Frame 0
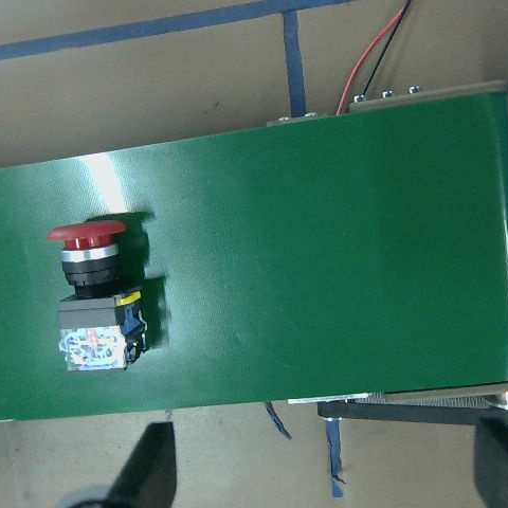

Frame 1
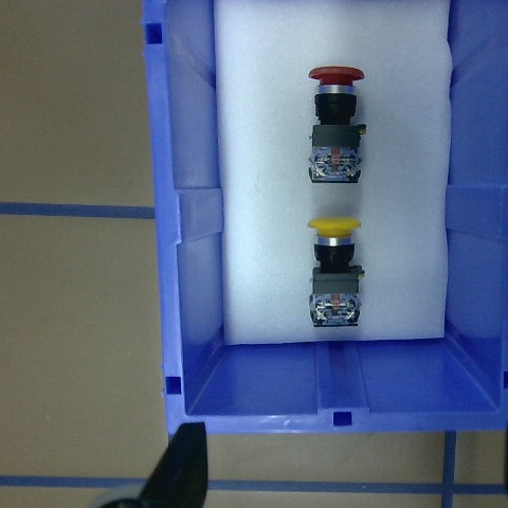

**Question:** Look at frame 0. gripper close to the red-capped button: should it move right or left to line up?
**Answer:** left

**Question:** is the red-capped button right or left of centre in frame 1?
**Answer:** right

